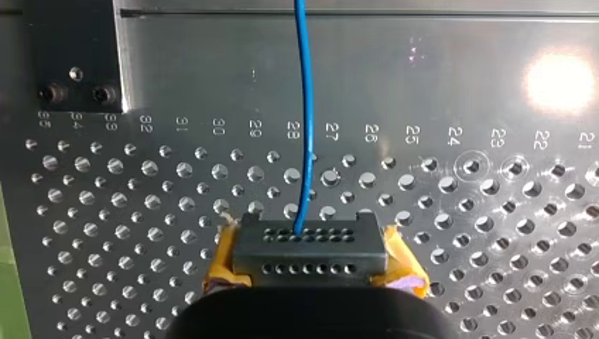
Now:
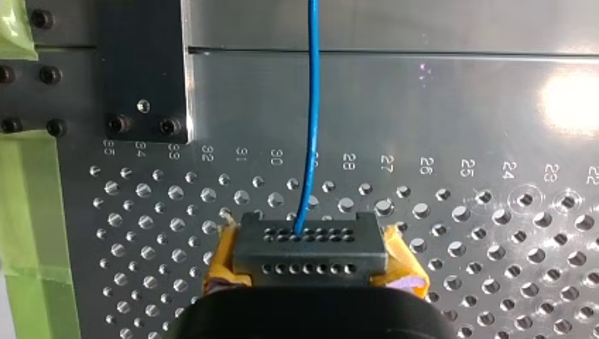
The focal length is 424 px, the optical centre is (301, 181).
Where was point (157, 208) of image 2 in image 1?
[97, 183]
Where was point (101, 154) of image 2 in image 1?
[36, 127]
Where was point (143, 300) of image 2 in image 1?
[90, 279]
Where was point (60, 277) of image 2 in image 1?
[2, 256]
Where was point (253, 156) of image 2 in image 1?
[194, 125]
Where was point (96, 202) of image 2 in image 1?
[35, 178]
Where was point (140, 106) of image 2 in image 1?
[73, 74]
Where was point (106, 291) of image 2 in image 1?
[51, 270]
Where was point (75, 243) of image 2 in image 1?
[16, 221]
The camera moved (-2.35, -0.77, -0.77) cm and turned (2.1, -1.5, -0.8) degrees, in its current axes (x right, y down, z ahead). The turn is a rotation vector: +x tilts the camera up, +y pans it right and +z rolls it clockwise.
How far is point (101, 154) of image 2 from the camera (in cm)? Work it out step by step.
Same point in image 1: (36, 127)
Lens distortion: small
With the camera's turn undone = (36, 127) rotated by (-2.1, 1.5, 0.8) degrees = (53, 140)
Shift in x = 53 - 101 = -48 px
Pixels from centre = 53 - 301 = -248 px
Depth = (focal length · move right - pixels from centre · move ahead) / shift = (424 · (-2.35) - (-248) · (-0.77)) / (-48) = (-996.4 - 190.96) / (-48) = -1187.36 / (-48) = 24.7 cm
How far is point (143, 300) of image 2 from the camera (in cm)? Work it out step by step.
Same point in image 1: (90, 279)
Lens distortion: small
With the camera's turn undone = (90, 279) rotated by (-2.1, 1.5, 0.8) degrees = (100, 291)
Shift in x = 100 - 143 = -43 px
Pixels from centre = 100 - 301 = -201 px
Depth = (focal length · move right - pixels from centre · move ahead) / shift = (424 · (-2.35) - (-201) · (-0.77)) / (-43) = (-996.4 - 154.77) / (-43) = -1151.17 / (-43) = 26.8 cm
